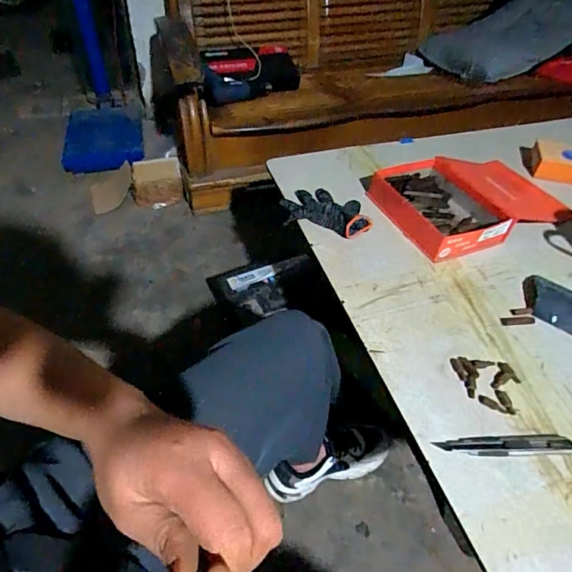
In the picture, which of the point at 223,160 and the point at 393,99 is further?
the point at 393,99

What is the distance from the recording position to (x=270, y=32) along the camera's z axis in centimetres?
155.3

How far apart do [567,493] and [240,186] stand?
1.12 meters

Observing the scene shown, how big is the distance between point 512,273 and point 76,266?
1155 mm

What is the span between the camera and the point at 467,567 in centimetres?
85.7

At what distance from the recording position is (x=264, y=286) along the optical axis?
101.3 cm

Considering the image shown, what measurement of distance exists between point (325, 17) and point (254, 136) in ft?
2.05

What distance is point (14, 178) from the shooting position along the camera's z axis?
5.231 feet

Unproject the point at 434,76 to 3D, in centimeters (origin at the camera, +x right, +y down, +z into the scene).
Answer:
(55.1, -78.6, 163.9)

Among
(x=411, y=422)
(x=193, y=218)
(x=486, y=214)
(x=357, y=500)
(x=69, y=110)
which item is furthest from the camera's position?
(x=69, y=110)

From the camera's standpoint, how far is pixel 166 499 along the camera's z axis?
0.20m

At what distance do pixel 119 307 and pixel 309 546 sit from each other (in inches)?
29.95

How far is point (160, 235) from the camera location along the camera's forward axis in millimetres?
1378

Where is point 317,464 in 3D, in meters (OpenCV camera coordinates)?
(0.056, 0.333, 0.860)

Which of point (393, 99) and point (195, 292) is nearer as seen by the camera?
point (195, 292)

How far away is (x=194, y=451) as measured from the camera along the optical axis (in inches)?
8.56

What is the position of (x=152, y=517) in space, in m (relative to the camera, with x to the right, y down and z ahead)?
(-0.065, 0.111, 0.215)

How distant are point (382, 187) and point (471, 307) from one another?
0.28m

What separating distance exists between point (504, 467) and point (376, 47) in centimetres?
161.7

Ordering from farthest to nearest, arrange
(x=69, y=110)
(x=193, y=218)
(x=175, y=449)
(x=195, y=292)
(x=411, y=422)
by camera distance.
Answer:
(x=69, y=110) > (x=193, y=218) > (x=195, y=292) > (x=411, y=422) > (x=175, y=449)

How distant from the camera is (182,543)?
0.647 ft

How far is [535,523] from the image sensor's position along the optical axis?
49.5 cm
